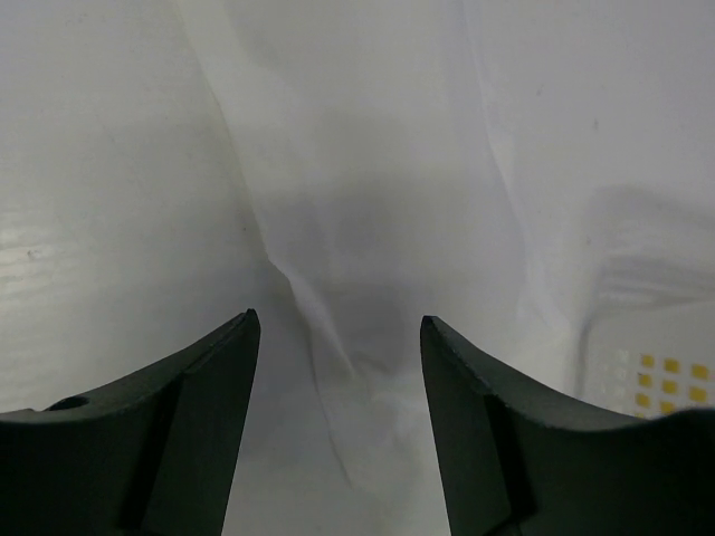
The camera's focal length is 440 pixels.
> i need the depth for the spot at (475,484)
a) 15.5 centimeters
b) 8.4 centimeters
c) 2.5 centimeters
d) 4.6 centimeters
b) 8.4 centimeters
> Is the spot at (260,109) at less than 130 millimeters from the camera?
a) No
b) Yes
a) No
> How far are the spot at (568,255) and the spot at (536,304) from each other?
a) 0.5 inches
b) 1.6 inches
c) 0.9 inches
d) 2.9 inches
b) 1.6 inches
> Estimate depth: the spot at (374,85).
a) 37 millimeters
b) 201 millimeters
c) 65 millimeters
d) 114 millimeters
b) 201 millimeters
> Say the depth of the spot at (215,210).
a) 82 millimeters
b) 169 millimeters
b) 169 millimeters
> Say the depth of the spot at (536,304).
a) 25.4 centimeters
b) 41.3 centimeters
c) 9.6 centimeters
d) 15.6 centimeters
a) 25.4 centimeters
